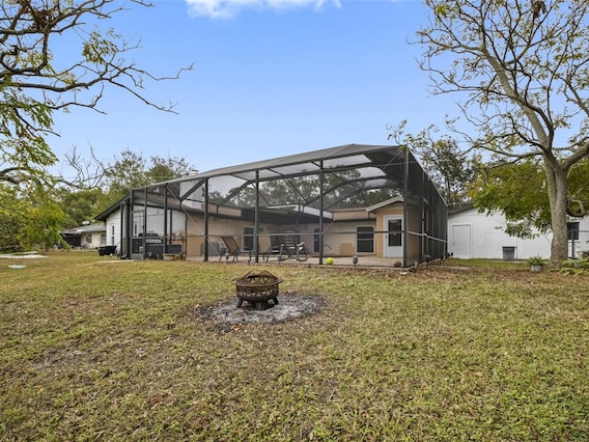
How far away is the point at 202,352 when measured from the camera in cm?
326

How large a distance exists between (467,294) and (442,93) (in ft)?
20.6

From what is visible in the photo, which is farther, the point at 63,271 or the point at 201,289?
the point at 63,271

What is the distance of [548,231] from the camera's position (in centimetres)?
1478

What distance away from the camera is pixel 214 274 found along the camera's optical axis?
7.75 metres

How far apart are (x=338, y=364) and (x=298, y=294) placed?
8.50 ft

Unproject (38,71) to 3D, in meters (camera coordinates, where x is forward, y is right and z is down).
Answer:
(3.61, -2.77, -1.63)

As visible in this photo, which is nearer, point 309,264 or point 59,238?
point 59,238

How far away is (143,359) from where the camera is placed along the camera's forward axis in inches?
125

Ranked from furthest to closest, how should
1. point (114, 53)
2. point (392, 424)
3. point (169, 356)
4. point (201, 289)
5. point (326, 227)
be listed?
point (326, 227)
point (201, 289)
point (114, 53)
point (169, 356)
point (392, 424)

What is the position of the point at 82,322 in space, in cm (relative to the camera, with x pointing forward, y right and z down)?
(429, -275, 131)

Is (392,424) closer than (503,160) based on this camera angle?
Yes

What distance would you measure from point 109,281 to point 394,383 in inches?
260

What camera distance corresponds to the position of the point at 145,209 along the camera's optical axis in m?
13.7

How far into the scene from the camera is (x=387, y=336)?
11.3ft

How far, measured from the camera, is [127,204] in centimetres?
1584

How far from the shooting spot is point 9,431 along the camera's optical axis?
2.33m

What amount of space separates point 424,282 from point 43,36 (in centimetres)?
688

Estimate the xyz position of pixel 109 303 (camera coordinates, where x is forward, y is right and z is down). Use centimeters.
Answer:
(520, -291, 130)

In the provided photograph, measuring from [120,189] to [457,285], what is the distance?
95.1ft

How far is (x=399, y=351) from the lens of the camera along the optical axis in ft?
10.1

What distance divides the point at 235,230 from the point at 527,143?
11.5 metres

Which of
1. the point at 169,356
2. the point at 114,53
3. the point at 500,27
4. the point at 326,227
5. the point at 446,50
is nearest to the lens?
the point at 169,356
